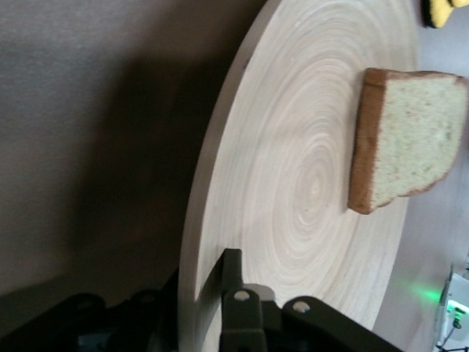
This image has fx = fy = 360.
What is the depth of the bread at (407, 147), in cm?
30.6
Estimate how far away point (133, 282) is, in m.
0.156
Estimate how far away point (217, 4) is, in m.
0.170
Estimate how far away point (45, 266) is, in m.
0.125
